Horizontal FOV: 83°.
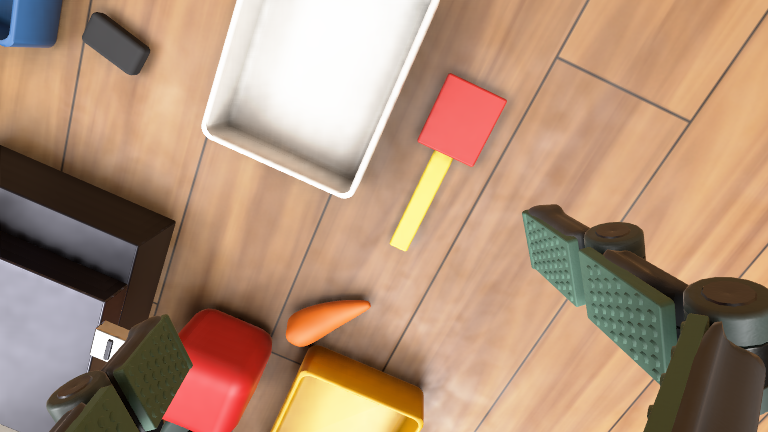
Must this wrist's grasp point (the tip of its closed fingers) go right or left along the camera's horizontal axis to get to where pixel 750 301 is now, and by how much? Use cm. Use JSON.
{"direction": "right", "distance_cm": 8.5}

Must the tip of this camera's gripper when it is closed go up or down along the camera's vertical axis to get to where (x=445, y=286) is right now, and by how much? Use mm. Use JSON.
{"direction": "down", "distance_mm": 39}

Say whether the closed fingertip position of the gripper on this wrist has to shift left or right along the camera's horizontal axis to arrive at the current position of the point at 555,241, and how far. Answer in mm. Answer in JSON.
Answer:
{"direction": "right", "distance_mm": 67}

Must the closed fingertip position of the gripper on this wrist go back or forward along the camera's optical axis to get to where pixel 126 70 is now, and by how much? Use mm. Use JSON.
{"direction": "forward", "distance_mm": 191}

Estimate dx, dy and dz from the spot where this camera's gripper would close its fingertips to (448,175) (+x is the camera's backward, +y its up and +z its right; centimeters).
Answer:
(-21.1, 6.3, 6.8)

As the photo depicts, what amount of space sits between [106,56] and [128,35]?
2.6cm

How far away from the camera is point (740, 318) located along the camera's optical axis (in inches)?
3.36

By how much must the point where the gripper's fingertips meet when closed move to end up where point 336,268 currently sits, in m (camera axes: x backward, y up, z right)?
(-0.251, -0.022, -0.034)

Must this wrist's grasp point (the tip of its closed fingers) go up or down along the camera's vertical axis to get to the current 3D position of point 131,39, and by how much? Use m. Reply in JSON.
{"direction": "up", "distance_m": 0.171}

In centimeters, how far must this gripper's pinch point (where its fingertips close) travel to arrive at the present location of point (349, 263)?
25.0

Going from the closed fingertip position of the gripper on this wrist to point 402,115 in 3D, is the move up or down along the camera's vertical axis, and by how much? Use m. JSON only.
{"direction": "up", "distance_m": 0.112}

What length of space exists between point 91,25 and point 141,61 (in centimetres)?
4.3

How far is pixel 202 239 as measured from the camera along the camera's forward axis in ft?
1.387

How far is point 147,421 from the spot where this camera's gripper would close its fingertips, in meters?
0.080

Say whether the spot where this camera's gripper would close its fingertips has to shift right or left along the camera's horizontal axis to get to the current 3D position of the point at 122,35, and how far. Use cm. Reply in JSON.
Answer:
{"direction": "left", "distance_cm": 19.8}

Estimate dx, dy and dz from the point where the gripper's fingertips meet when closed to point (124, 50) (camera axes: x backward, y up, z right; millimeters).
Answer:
(-186, 162, -199)

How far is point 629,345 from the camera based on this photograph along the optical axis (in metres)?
0.114

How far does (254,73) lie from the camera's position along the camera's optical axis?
1.188 ft

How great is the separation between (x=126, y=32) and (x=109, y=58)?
0.026 meters

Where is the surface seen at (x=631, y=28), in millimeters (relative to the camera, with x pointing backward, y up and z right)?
(-331, 141, 187)
